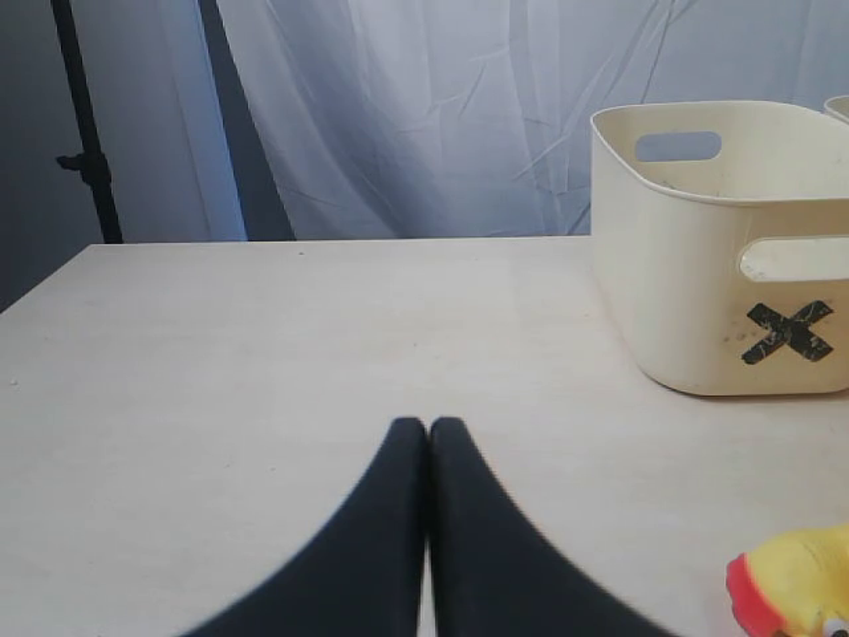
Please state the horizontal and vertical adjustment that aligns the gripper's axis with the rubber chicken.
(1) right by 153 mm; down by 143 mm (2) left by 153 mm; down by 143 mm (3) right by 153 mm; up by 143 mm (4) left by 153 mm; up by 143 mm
(1)
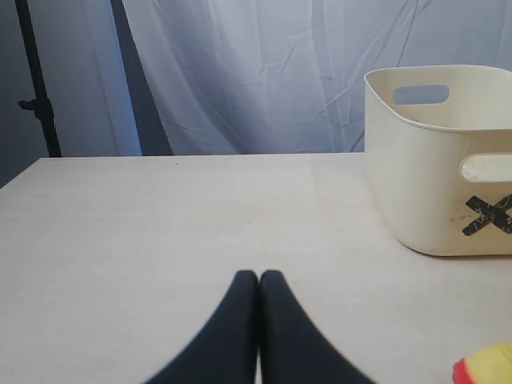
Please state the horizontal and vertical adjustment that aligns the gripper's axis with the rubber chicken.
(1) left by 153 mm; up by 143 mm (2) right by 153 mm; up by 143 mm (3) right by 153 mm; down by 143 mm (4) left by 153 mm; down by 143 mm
(3)
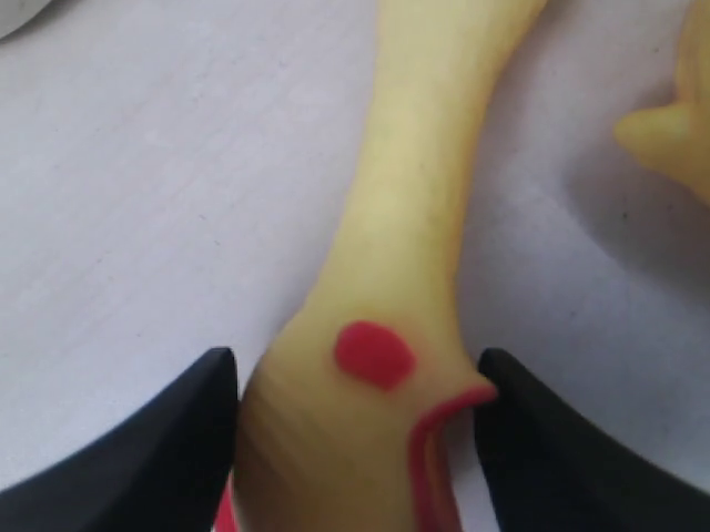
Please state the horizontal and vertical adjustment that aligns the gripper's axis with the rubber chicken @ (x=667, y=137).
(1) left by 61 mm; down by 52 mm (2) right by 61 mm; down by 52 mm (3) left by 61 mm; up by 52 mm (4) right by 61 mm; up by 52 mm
(4)
